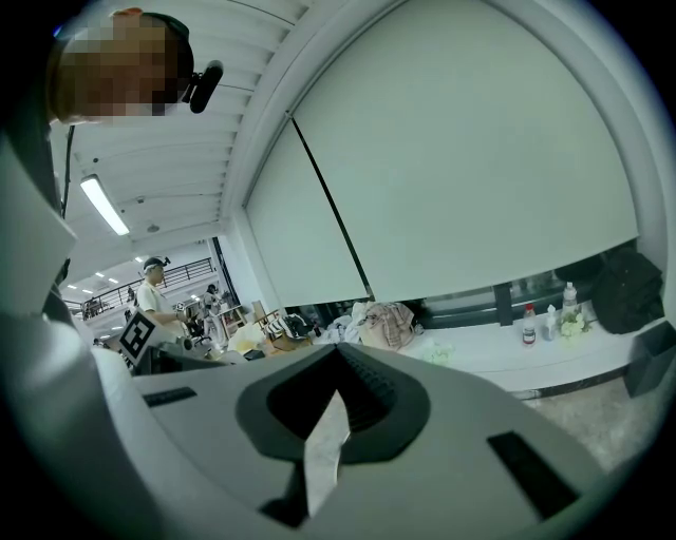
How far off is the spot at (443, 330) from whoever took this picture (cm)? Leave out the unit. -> 93.3
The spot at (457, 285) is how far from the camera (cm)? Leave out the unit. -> 76.3
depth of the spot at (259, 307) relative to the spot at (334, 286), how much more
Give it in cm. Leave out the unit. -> 122.2
